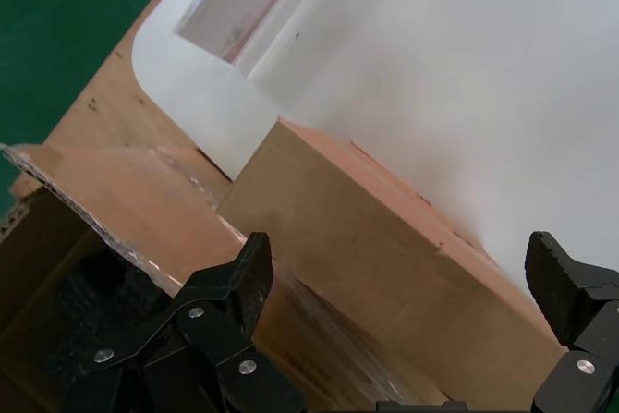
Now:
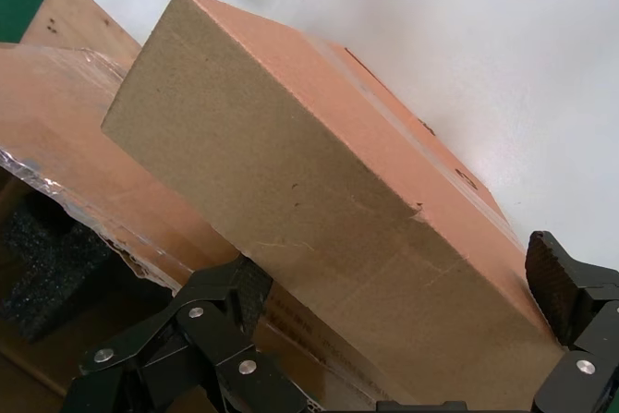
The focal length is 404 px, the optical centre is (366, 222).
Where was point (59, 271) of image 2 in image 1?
[102, 328]
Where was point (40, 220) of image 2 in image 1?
[90, 283]
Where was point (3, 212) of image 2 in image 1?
[60, 276]
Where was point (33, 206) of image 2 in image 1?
[86, 271]
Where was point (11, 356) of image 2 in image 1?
[49, 407]
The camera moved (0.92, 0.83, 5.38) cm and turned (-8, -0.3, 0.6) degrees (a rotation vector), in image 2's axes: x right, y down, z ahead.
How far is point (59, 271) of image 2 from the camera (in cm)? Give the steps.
Same point in image 1: (102, 328)
Lens distortion: small
Corrected for the turn = (102, 328) rotated by (8, 0.3, -0.6) degrees = (113, 272)
Parallax in x = 113 − 59 = 54 px
Pixels from centre = 113 − 366 = -253 px
Depth = (focal length × move right − pixels from centre × move ahead) / parallax = (404 × 0.92 − (-253) × 5.38) / 54 = (371.68 − (-1361.14)) / 54 = 1732.82 / 54 = 32.1 cm
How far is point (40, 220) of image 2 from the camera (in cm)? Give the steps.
Same point in image 1: (90, 283)
Lens distortion: small
Corrected for the turn = (90, 283) rotated by (8, 0.3, -0.6) degrees = (97, 229)
Parallax in x = 97 − 40 = 57 px
Pixels from centre = 97 − 366 = -269 px
Depth = (focal length × move right − pixels from centre × move ahead) / parallax = (404 × 0.92 − (-269) × 5.38) / 57 = (371.68 − (-1447.22)) / 57 = 1818.9 / 57 = 31.9 cm
